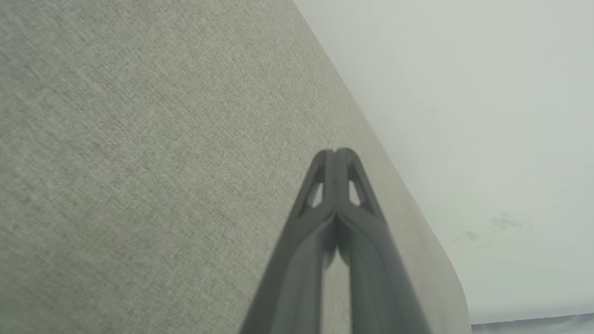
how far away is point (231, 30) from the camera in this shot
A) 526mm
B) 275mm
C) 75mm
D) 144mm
B
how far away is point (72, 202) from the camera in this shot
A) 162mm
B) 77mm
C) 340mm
A
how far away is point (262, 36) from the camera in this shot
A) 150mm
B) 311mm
B
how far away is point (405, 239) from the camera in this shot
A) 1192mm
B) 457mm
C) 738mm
B
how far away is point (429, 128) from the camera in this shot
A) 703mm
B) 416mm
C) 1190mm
A
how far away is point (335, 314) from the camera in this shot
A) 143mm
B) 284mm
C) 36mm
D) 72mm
B
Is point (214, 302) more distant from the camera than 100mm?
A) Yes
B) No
A
